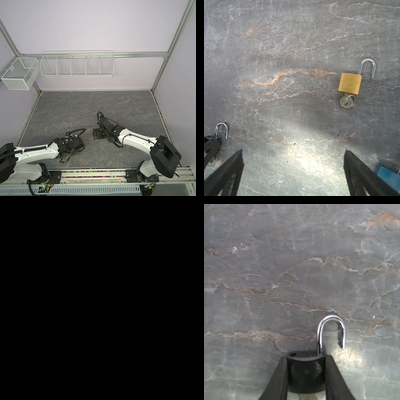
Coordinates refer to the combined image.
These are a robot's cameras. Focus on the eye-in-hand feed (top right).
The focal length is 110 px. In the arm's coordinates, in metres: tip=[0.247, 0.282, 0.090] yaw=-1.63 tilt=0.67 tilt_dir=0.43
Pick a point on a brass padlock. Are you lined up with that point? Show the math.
Brass padlock: pixel (350, 83)
Going straight down, the gripper lands at: (309, 135)
Gap right in the picture: about 0.057 m
Gap up in the picture: about 0.068 m
Picture right, in the arm's axes = (cos(yaw), sin(yaw)) = (cos(-1.63), sin(-1.63)) = (-0.059, -0.998)
Picture up, in the arm's axes = (-sin(yaw), cos(yaw)) = (0.998, -0.059)
Move = gap right * picture right + gap up * picture up = 0.057 * (-0.059, -0.998) + 0.068 * (0.998, -0.059) = (0.065, -0.061) m
Target = tip + move = (0.247, 0.282) + (0.065, -0.061) = (0.312, 0.221) m
Distance to move = sqrt(0.065^2 + (-0.061)^2) = 0.089 m
Lined up (within 0.02 m)? 0.089 >= 0.02, so no
